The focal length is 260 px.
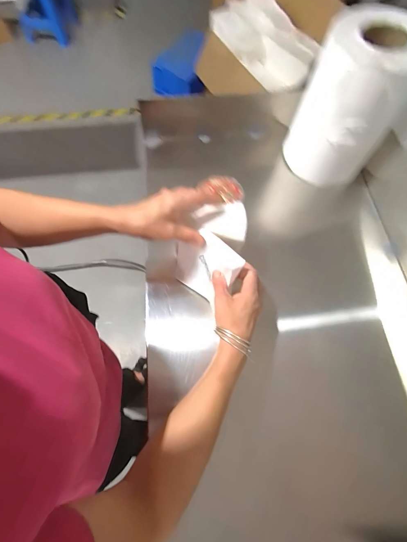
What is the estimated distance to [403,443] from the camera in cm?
53.8

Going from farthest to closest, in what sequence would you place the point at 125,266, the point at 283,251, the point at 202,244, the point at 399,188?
the point at 125,266 → the point at 283,251 → the point at 399,188 → the point at 202,244

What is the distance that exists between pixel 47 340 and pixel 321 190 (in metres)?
0.614

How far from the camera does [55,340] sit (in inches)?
8.77

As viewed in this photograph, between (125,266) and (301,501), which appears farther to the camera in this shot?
(125,266)

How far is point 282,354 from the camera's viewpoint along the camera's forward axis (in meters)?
0.659

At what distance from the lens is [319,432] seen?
581 mm

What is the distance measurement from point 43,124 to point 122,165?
0.719m

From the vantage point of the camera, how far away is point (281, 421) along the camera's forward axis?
602 mm

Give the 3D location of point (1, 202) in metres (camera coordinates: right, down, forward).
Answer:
(-0.277, -0.091, 0.348)

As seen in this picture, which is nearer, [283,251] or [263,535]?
[263,535]

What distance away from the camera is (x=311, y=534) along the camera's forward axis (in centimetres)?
46.6

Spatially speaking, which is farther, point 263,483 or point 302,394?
point 302,394

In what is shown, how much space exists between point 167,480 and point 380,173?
0.693 metres

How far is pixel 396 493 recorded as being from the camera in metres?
0.496

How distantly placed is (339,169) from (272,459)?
0.673 meters

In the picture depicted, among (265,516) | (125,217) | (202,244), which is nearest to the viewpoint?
(125,217)

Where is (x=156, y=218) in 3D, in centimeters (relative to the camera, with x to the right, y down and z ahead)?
(-6.9, -7.2, 37.4)

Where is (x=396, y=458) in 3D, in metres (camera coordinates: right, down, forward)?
(0.378, 0.376, 0.529)

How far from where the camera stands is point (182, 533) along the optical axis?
1.467 feet

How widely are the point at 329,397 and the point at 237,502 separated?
0.297 metres

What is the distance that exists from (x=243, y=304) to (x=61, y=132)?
2.228m

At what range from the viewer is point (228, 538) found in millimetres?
450
